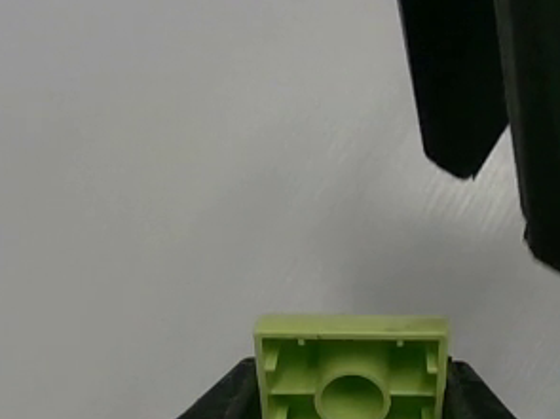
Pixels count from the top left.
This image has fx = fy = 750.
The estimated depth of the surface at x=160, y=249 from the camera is 44.9 cm.
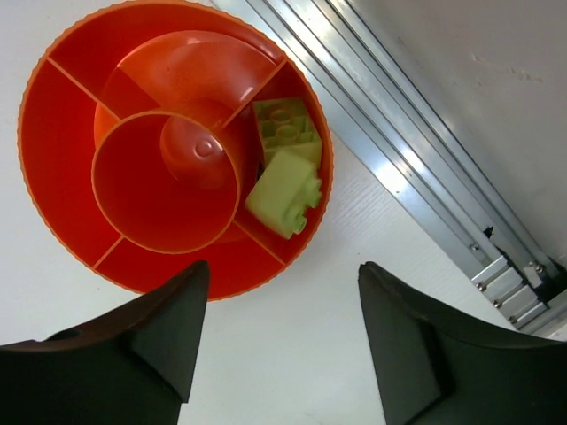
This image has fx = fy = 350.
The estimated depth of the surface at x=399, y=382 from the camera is 9.6 cm.
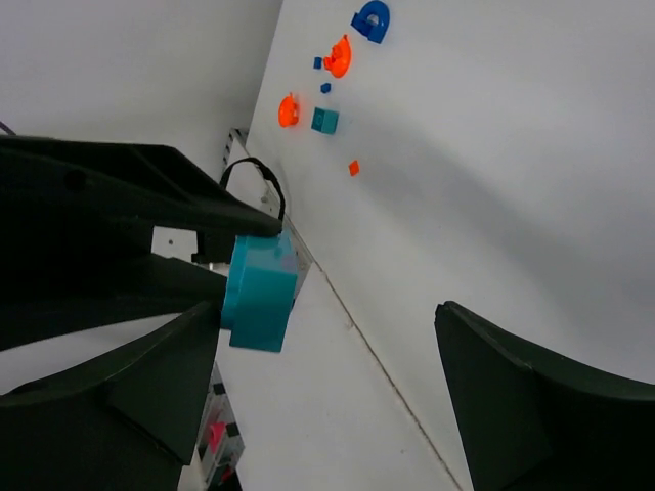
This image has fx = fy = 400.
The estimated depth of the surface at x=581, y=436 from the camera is 6.4 cm.
